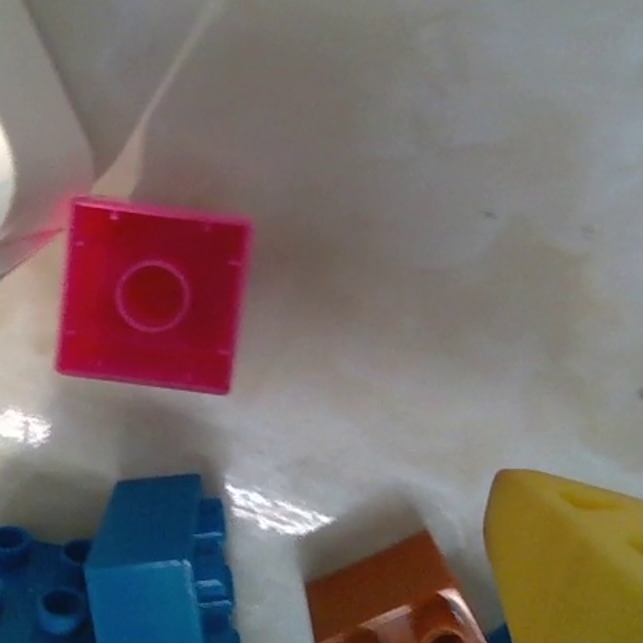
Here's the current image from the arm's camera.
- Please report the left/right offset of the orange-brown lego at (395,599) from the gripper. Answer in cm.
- right by 3.3 cm
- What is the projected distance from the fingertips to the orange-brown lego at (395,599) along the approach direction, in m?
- 0.016 m
